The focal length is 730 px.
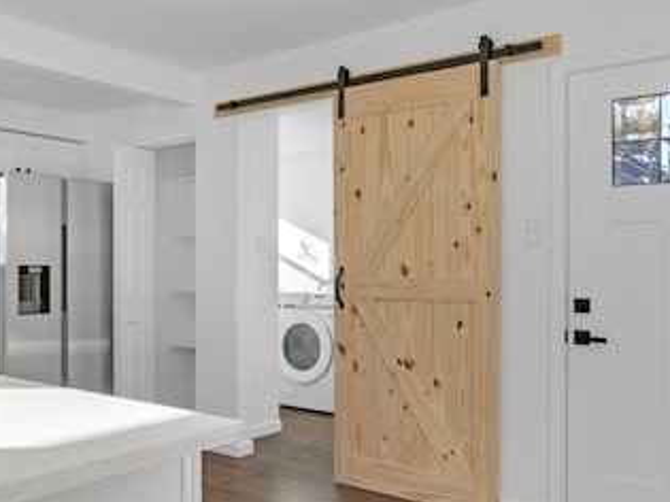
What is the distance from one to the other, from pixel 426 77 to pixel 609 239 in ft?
3.82

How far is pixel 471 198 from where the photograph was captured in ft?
11.4

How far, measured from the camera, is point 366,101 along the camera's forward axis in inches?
152

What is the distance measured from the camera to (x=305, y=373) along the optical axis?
5923 millimetres

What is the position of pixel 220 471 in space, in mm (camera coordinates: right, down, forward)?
(-659, 1253, 4029)

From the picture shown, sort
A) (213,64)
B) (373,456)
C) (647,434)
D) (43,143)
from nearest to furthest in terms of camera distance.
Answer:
(647,434), (373,456), (213,64), (43,143)

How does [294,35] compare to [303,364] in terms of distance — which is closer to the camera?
[294,35]

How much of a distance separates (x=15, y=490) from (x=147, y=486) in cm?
40

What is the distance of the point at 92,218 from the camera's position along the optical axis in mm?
5129

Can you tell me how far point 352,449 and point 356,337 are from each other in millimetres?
602

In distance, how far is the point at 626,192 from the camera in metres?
3.17

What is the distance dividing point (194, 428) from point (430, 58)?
2.82m

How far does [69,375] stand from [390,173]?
271 cm

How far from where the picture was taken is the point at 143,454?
1.14 metres

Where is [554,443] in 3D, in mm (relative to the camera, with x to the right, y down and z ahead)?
(958, 857, 3292)

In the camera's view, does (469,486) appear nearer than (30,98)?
Yes

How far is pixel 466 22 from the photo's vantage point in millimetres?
3605

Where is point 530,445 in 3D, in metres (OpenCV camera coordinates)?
(0.87, 0.89, 3.35)

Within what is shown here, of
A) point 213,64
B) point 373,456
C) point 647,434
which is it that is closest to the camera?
point 647,434

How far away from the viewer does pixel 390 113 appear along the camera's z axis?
376 cm

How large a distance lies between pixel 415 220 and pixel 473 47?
856 millimetres

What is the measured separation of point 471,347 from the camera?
348 centimetres
